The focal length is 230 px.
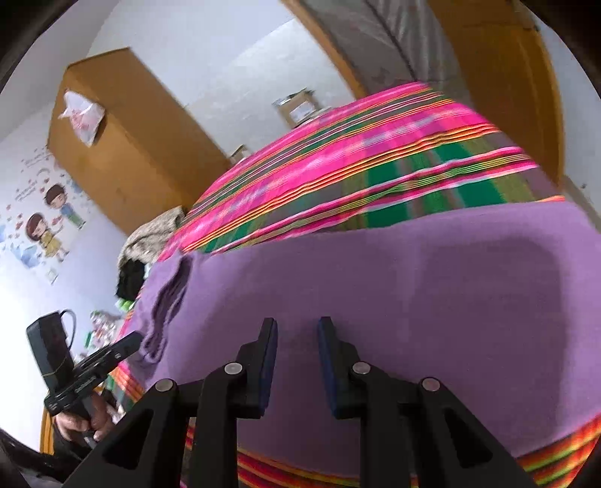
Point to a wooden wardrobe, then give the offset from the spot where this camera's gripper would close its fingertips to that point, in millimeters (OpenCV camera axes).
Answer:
[124,146], offset (-935, -664, 725)

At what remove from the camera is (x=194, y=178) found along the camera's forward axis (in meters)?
1.196

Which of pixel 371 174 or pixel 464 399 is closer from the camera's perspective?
pixel 464 399

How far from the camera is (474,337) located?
81mm

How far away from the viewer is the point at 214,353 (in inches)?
6.75

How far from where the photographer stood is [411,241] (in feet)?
0.432

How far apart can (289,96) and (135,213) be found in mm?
1235

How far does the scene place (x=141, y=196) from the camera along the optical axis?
1116mm

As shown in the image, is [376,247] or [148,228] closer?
[376,247]

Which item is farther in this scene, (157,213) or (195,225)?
(157,213)

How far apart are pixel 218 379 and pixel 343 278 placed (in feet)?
0.328

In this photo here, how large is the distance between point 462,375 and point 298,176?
327mm

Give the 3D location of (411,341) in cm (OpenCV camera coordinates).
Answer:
(5.6, 3.8, 10.0)

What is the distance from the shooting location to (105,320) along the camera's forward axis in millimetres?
1011

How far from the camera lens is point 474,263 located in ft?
0.326

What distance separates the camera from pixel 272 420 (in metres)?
0.112

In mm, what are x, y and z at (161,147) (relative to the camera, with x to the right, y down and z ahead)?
(-767, -651, 1008)

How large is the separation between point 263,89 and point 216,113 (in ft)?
1.216
